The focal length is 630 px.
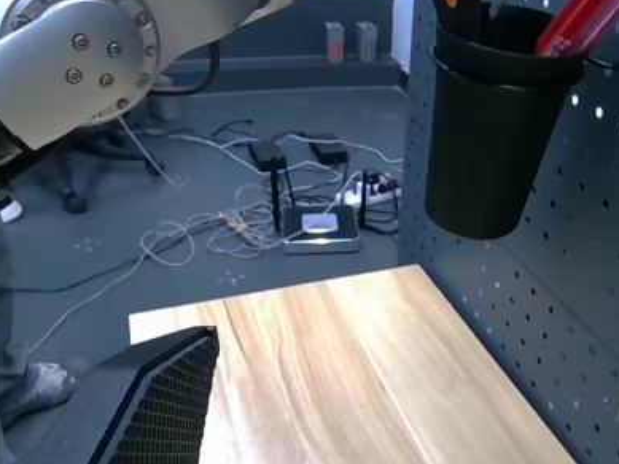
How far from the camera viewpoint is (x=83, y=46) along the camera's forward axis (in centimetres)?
21.5

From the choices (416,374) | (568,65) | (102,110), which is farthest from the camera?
(416,374)

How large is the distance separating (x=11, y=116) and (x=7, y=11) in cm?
3.3

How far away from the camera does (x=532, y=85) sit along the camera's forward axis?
29.0 cm

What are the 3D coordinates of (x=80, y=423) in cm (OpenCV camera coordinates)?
(-2.6, 2.1, 7.1)

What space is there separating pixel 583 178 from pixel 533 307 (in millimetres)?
120

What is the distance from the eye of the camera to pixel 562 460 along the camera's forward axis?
412 millimetres

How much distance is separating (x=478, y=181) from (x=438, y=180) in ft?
0.085

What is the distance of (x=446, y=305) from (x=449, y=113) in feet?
0.979

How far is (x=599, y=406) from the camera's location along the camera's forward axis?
38.4 centimetres

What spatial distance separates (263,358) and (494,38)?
1.028ft

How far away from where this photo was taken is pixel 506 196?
0.338m

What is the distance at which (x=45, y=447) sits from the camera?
0.068m

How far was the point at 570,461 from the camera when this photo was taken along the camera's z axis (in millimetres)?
411

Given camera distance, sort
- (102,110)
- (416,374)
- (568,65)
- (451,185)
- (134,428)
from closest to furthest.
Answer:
(134,428) < (102,110) < (568,65) < (451,185) < (416,374)

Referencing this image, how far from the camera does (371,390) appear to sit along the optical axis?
48.5cm

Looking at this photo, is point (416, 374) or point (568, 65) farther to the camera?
point (416, 374)

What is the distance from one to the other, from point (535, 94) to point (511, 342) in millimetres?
254

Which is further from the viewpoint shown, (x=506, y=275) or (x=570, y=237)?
(x=506, y=275)

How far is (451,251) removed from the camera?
1.899 feet

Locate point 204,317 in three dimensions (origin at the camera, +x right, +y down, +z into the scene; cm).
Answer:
(-9.4, 7.7, 57.3)

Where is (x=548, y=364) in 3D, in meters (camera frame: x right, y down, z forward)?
(0.174, 0.097, 0.439)

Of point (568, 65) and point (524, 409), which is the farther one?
point (524, 409)
